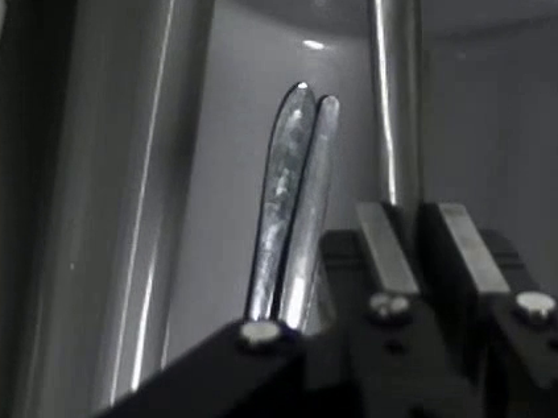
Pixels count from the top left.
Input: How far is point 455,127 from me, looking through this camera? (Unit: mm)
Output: Depth: 315mm.
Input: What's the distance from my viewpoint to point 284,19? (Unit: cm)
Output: The camera is 31.4cm from point 284,19.
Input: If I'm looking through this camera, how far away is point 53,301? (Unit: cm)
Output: Roughly 28.8cm.
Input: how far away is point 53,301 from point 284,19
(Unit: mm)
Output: approx 124mm
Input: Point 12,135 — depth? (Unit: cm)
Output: 30.5cm or so.
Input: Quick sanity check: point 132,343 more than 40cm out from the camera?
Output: No
